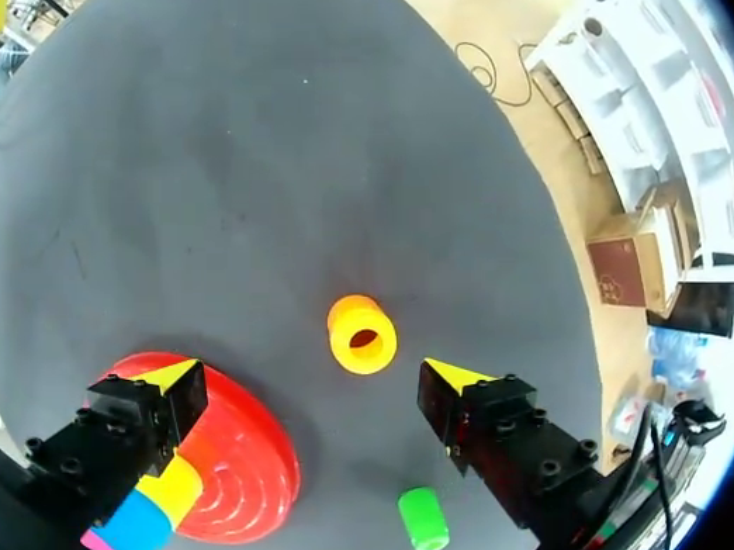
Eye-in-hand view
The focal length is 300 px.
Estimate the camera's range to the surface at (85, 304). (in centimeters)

14.9

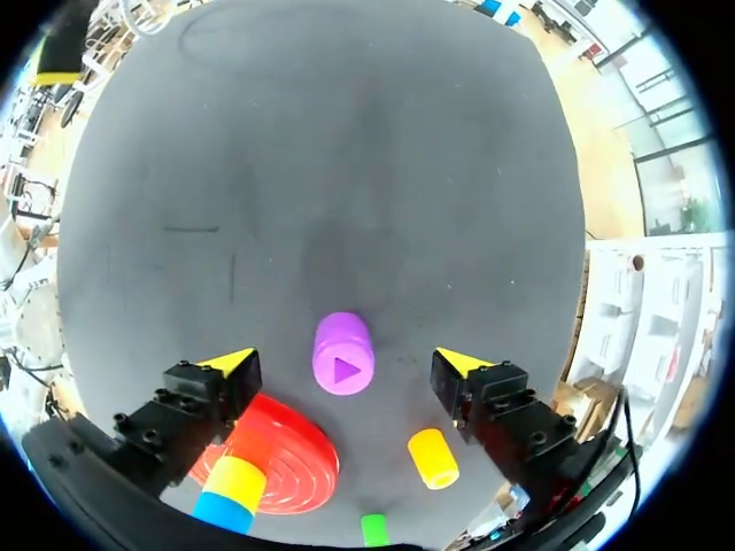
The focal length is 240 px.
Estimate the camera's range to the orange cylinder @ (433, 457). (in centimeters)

13.7

